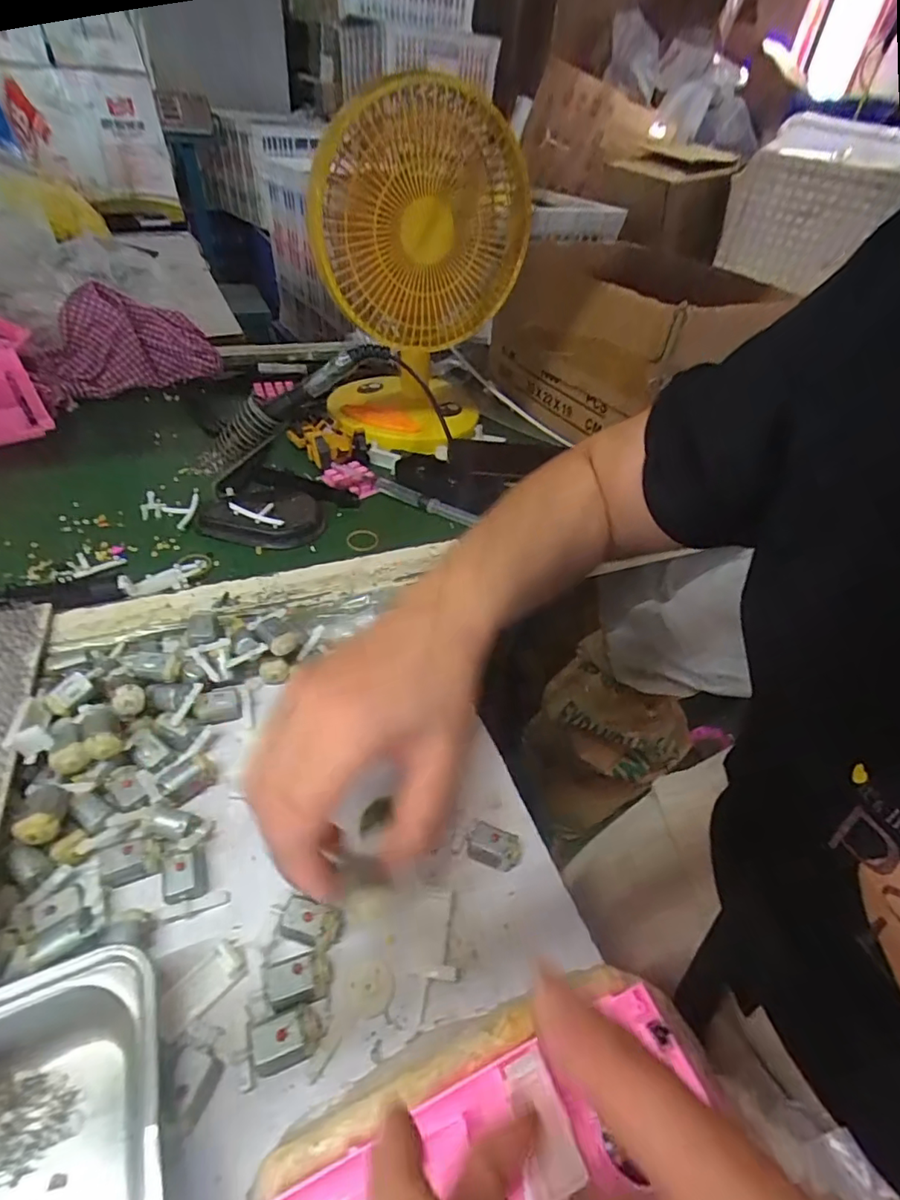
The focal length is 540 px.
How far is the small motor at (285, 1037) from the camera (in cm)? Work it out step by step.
Endpoints: (249, 1057), (322, 1025)
Real size ≈ 3.6 cm
Size in pixels = √((322 − 249)² + (1057 − 1025)²) = 80 px
Depth = focal length × real size ÷ size in pixels = 540 × 3.6 ÷ 80 = 24.3 cm
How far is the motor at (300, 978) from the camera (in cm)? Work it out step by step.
Endpoints: (263, 993), (330, 970)
Real size ≈ 3.3 cm
Size in pixels = √((330 − 263)² + (993 − 970)²) = 71 px
Depth = focal length × real size ÷ size in pixels = 540 × 3.3 ÷ 71 = 25.1 cm
